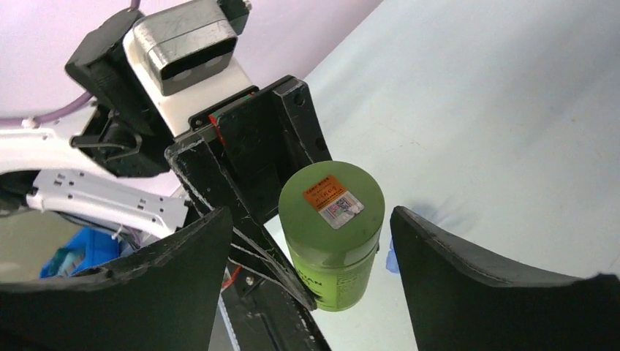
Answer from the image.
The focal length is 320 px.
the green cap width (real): 5 cm.
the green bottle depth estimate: 14 cm.
